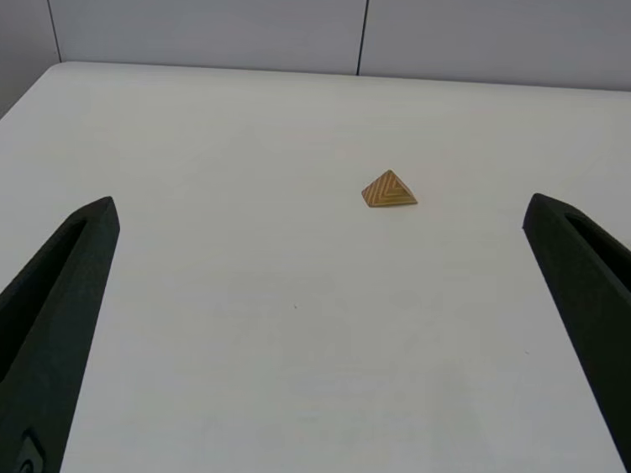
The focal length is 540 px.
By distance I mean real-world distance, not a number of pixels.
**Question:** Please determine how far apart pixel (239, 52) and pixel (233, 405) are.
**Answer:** 20.3 inches.

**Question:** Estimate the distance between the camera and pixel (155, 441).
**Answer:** 11.8 inches.

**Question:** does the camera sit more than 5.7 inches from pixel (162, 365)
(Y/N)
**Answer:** Y.

